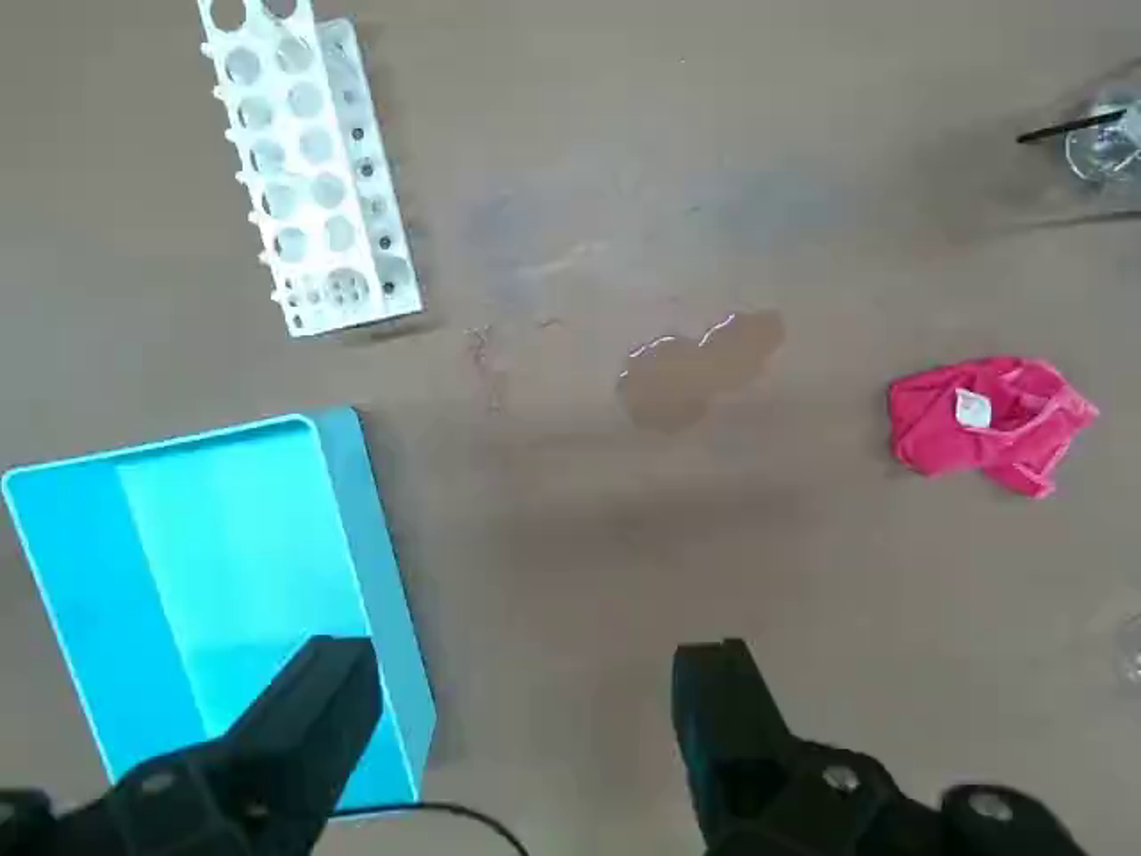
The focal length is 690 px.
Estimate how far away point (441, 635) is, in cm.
61.6
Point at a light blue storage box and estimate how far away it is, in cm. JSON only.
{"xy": [384, 589], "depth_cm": 55.7}
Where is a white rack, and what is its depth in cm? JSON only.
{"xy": [302, 177], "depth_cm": 44.6}
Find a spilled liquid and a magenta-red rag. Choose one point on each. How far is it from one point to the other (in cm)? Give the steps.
Spilled liquid: at (694, 364), depth ≈ 55.7 cm
Magenta-red rag: at (988, 419), depth ≈ 51.1 cm
Offset across the image ≈ 21.7 cm
Depth offset = 55.7 - 51.1 = 4.6 cm
Total distance = √(offset across the image² + depth offset²) = √(21.7² + 4.6²) = 22.2 cm
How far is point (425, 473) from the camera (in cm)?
58.6
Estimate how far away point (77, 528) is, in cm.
54.8
